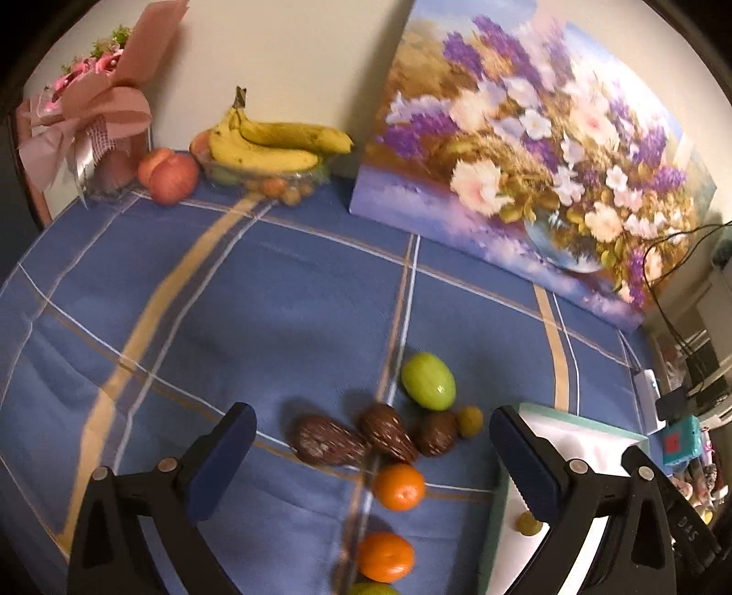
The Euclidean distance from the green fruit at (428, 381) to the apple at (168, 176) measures 390 mm.
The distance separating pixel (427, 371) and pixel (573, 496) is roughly 161 mm.
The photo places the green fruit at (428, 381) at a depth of 207 mm.
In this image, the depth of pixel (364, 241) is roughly 321 mm.
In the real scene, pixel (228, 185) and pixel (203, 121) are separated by 178 mm, point to point.
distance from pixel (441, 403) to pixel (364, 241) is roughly 204 mm
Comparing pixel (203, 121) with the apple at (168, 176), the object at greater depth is pixel (203, 121).
